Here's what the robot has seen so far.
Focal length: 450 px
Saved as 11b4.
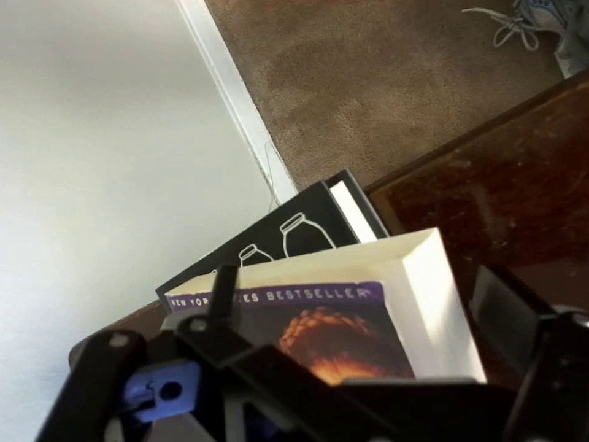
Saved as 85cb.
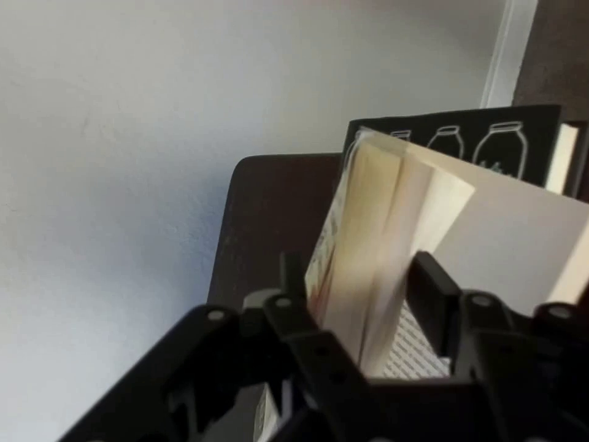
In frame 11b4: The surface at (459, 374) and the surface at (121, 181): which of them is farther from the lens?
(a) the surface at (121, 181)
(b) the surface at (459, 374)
a

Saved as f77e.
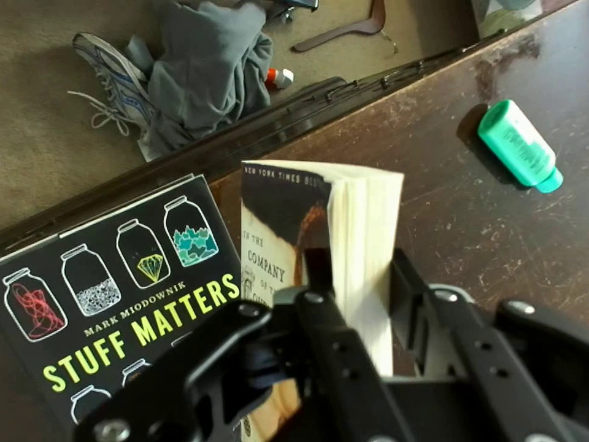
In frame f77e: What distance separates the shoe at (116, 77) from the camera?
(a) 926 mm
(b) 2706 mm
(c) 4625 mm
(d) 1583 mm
a

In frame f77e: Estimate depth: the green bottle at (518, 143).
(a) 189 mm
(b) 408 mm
b

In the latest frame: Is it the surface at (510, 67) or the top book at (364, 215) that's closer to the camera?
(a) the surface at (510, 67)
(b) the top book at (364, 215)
b

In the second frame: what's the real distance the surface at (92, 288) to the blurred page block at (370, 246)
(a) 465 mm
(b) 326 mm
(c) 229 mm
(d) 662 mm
d

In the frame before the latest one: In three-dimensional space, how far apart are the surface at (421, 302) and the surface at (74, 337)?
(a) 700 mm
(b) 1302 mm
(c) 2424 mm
a

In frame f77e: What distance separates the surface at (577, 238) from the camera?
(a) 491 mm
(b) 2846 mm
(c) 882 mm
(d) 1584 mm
a

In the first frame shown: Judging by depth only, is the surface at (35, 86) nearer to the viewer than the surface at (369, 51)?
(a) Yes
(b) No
a

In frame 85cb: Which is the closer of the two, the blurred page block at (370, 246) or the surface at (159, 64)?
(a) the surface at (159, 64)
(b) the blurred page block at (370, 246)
b

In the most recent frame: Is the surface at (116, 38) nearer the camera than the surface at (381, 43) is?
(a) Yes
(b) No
a

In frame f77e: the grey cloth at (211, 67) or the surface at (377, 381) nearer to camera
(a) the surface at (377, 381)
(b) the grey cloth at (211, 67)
a

